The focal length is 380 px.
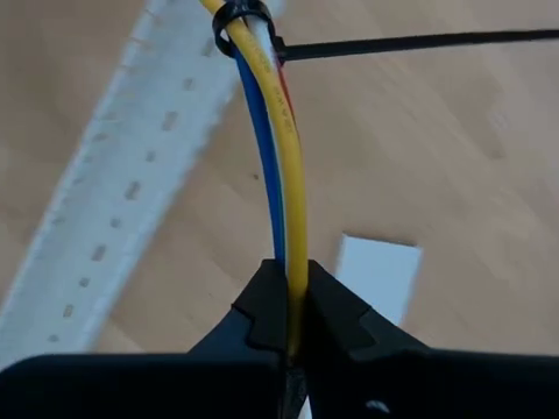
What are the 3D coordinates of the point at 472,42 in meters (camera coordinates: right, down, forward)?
(0.109, -0.095, 0.224)

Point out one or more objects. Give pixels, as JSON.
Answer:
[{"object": "ziptie", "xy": [240, 27]}, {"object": "cables", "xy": [271, 163]}]

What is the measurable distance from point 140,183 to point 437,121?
0.184 metres

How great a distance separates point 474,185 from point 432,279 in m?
0.064

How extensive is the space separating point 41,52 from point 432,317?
0.965 ft

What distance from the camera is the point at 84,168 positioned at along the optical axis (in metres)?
0.232

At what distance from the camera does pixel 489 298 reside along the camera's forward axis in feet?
0.833

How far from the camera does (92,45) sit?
0.218m

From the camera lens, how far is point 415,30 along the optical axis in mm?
222

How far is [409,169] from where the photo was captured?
0.238 m

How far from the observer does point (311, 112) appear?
0.756 ft

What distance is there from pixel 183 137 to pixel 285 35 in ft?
0.278

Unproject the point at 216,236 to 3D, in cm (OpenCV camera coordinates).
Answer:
(-4.1, 1.8, 24.4)

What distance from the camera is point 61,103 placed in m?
0.224

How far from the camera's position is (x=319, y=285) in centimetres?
8.7
